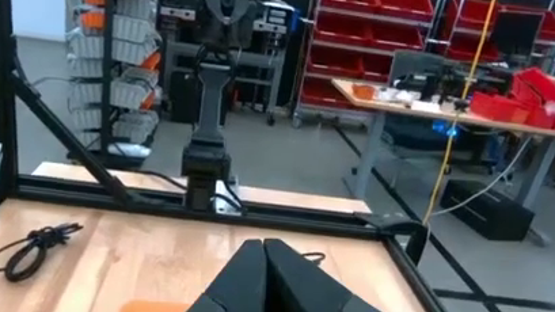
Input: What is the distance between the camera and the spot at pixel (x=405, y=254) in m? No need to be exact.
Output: 0.8 m.
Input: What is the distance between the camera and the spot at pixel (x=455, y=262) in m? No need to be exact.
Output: 2.4 m.
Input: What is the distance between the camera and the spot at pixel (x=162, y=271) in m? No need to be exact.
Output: 0.6 m.
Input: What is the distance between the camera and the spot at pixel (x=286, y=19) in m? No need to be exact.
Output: 3.6 m.
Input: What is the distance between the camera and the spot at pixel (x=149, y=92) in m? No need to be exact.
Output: 2.6 m.
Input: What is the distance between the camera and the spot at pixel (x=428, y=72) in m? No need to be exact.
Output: 2.7 m.
